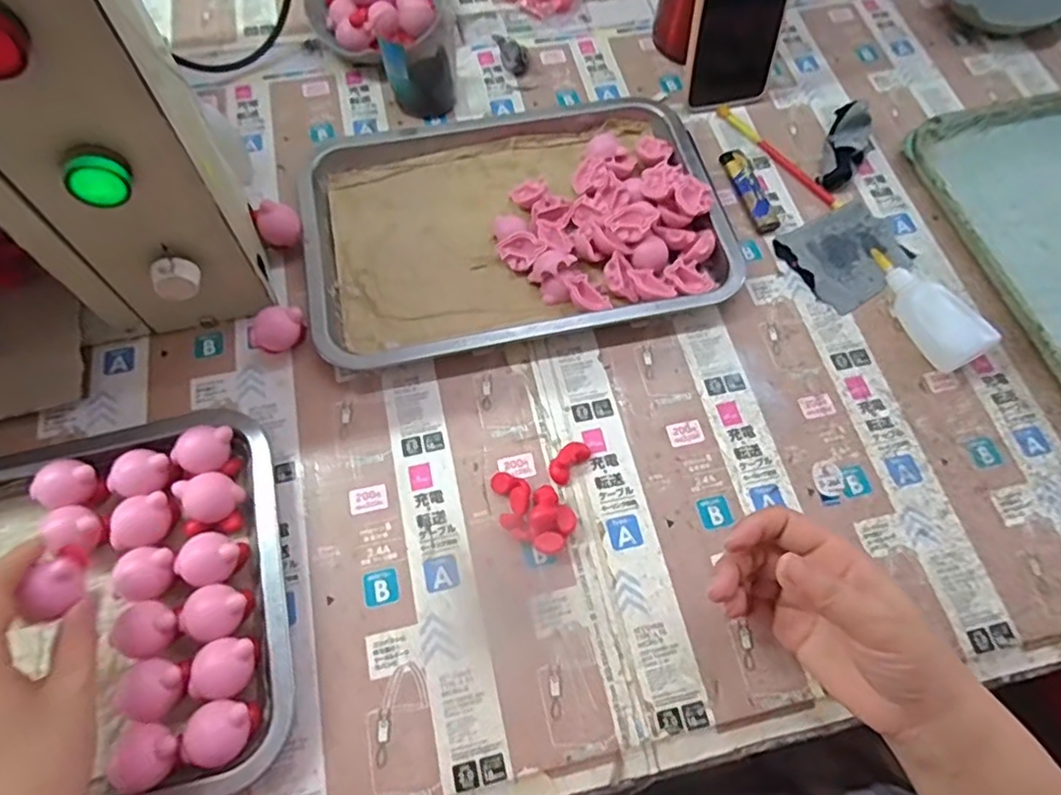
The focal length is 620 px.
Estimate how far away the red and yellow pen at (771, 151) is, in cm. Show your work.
Opposite edges: (718, 107), (837, 208)
Physical size across the view ≈ 13.1 cm
Size in the image = √((837 − 718)² + (208 − 107)²) = 156 px
Distance from the camera = focal length × physical size ÷ size in the image = 620 × 13.1 ÷ 156 = 52.1 cm
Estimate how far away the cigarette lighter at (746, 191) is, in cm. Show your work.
Opposite edges: (728, 150), (771, 232)
Physical size across the view ≈ 7.4 cm
Size in the image = √((771 − 728)² + (232 − 150)²) = 93 px
Distance from the camera = focal length × physical size ÷ size in the image = 620 × 7.4 ÷ 93 = 49.3 cm
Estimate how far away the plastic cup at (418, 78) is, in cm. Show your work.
Opposite edges: (440, 45), (440, 117)
Physical size across the view ≈ 6.1 cm
Size in the image = 117 − 45 = 72 px
Distance from the camera = focal length × physical size ÷ size in the image = 620 × 6.1 ÷ 72 = 52.5 cm
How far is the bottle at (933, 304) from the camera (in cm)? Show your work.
Opposite edges: (870, 249), (979, 357)
Physical size across the view ≈ 11.1 cm
Size in the image = √((979 − 870)² + (357 − 249)²) = 153 px
Distance from the camera = focal length × physical size ÷ size in the image = 620 × 11.1 ÷ 153 = 45.0 cm
